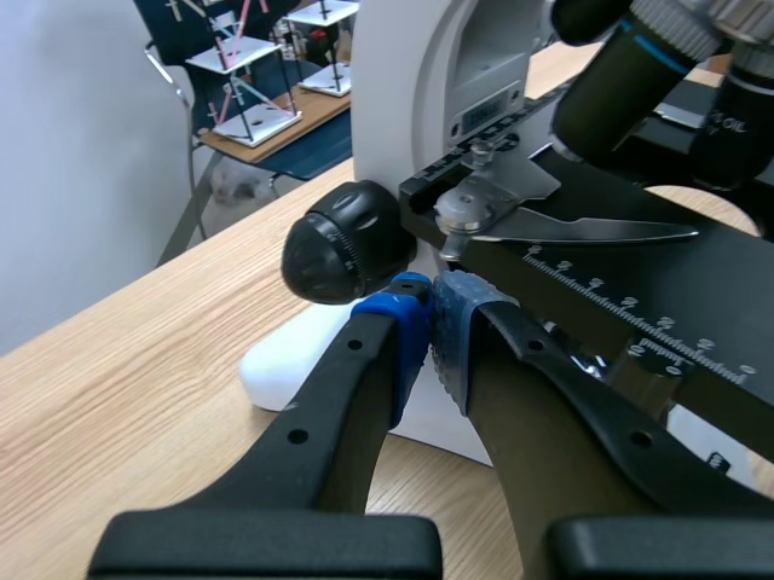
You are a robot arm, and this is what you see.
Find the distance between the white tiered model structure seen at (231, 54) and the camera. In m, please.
1.005
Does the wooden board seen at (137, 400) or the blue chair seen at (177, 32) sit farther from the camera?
blue chair
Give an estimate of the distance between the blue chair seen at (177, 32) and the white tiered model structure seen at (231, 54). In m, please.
0.137
